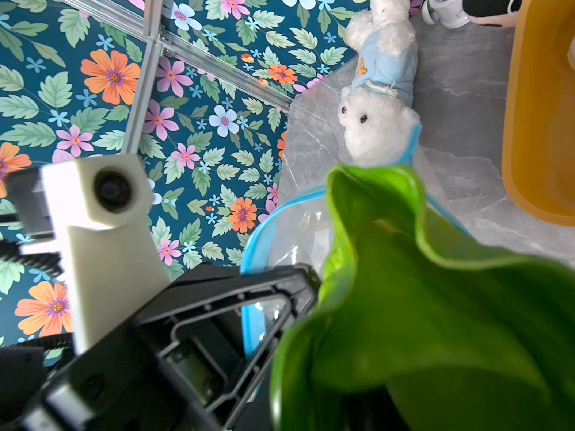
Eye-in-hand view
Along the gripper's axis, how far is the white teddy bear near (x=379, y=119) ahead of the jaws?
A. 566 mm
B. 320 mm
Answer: B. 320 mm
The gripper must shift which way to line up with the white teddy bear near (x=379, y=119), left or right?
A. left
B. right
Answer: B. right
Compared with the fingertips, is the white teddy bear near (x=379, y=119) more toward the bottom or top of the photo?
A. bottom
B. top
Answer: B. top
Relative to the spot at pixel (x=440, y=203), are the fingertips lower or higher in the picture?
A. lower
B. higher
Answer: A. lower
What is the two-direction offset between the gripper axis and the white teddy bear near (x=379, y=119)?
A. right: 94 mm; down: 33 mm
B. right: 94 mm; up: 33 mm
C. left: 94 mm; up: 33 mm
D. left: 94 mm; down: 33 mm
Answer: B. right: 94 mm; up: 33 mm
